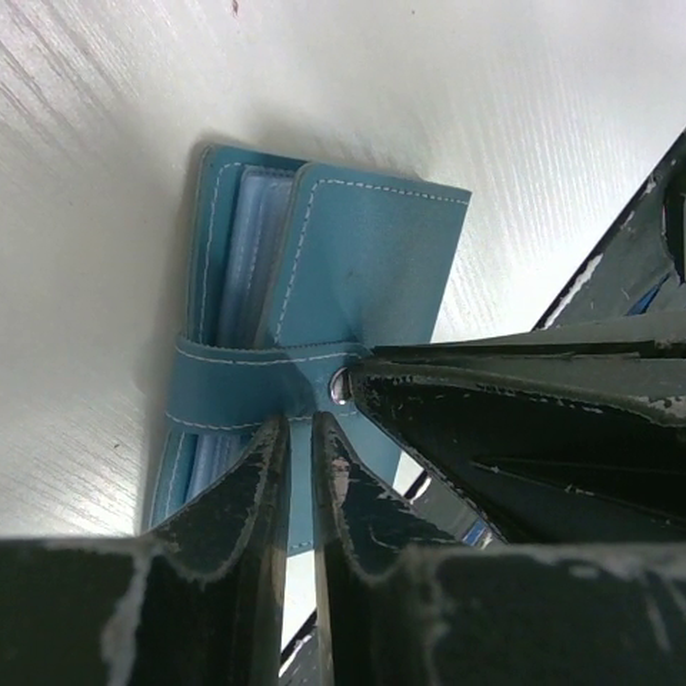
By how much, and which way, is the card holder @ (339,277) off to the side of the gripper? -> From here, 10 millimeters to the right.
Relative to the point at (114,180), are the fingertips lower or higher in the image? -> In the image, the fingertips appear lower than the point at (114,180).
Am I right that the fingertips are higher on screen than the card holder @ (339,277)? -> No.
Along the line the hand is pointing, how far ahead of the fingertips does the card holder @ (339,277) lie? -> Still 25 millimeters.
